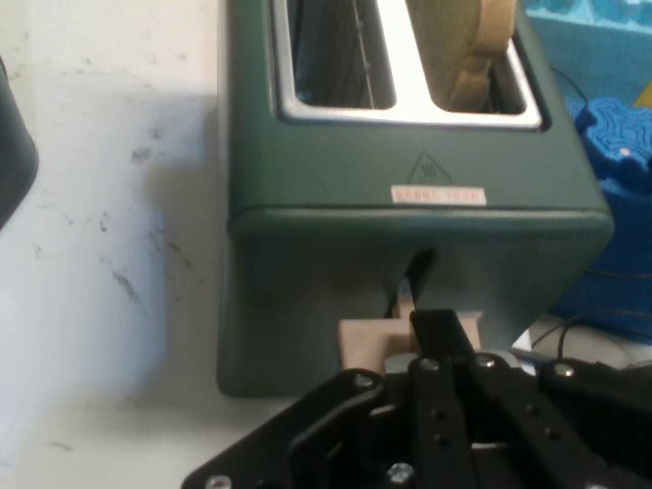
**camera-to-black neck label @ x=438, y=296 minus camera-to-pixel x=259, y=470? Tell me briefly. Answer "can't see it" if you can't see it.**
can't see it

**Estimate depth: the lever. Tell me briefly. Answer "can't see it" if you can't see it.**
Estimated at 7.1in.

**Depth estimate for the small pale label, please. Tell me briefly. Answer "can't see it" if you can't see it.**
That's 7.5in.

